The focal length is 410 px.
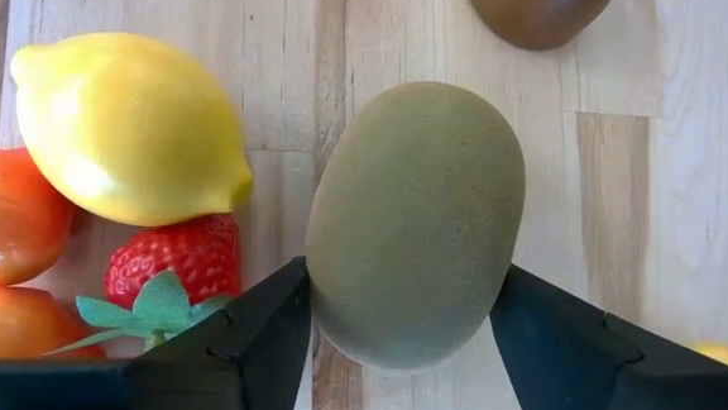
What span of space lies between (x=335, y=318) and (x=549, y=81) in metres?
0.12

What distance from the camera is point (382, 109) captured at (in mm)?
90

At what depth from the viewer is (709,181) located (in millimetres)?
154

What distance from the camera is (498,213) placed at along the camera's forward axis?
8.6 centimetres

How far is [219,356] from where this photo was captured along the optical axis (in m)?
0.06

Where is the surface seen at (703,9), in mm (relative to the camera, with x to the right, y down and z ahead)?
(135, -78, 164)

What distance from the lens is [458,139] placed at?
8.5 centimetres

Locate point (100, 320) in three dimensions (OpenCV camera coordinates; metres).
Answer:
(-0.059, 0.026, 0.091)

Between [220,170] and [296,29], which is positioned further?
[296,29]

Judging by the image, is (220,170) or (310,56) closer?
(220,170)

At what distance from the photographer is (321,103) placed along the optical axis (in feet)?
0.42

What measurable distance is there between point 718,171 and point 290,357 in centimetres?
17.3

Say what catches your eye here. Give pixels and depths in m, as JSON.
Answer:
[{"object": "lemon", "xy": [127, 128], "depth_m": 0.083}, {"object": "strawberry", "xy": [172, 267], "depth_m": 0.090}, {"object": "green-brown kiwi", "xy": [417, 223], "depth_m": 0.084}]

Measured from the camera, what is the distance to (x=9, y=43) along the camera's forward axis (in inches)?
4.52

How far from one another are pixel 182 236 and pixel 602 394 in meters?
0.09

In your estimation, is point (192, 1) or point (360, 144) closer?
point (360, 144)

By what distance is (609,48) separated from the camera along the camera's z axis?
0.15 metres

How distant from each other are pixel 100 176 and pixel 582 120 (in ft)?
0.49
